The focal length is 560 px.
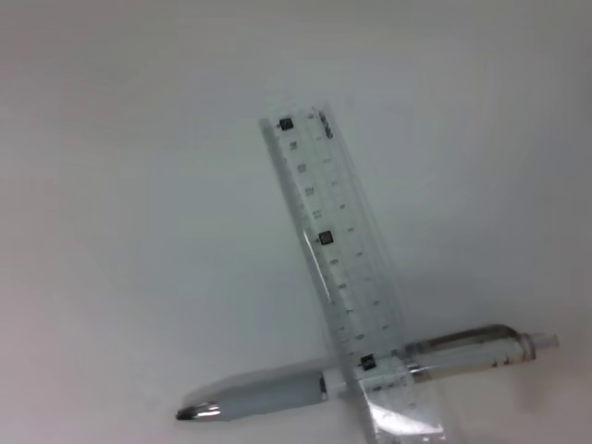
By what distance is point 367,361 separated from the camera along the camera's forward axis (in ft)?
0.708

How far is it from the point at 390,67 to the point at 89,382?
0.570ft

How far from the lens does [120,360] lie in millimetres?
214

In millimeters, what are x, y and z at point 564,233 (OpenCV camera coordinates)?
(110, 4, 236)

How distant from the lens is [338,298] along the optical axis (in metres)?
0.222

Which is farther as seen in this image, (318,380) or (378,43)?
(378,43)

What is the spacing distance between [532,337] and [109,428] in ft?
0.555

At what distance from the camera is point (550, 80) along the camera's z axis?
24.3cm

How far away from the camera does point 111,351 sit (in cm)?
21.5

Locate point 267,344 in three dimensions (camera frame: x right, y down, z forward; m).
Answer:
(-0.014, 0.048, 0.220)

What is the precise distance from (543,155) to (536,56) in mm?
44

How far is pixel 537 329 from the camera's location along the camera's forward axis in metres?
0.230

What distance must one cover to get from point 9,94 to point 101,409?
0.127 meters

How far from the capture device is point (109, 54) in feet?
0.748

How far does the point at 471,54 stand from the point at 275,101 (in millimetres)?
87

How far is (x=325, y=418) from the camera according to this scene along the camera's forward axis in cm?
21.8

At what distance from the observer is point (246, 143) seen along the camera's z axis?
0.749ft

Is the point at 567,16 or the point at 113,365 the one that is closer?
the point at 113,365

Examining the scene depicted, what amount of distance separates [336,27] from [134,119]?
92 mm

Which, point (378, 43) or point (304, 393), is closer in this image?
point (304, 393)

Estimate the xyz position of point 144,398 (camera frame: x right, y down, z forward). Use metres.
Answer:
(-0.060, 0.066, 0.214)
